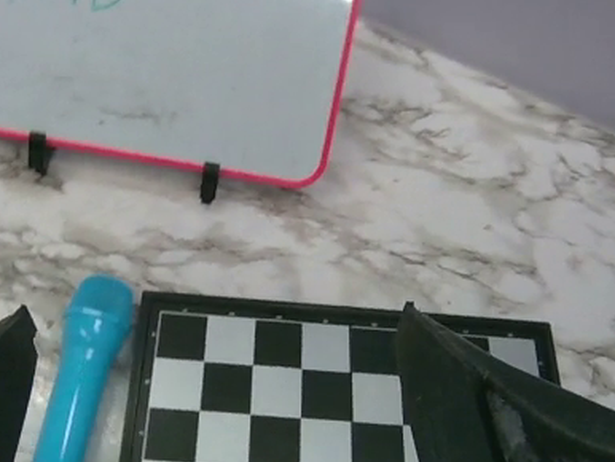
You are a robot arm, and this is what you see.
Between pixel (521,402) and the whiteboard at (144,51), the one that comes first in depth is pixel (521,402).
From the lens, pixel (564,328) is about 53.2 centimeters away.
Pixel (118,10) has a depth from the camera of 48.4 centimeters.
The front-to-back separation from pixel (540,375) back to pixel (547,97) is 16.5 centimeters.
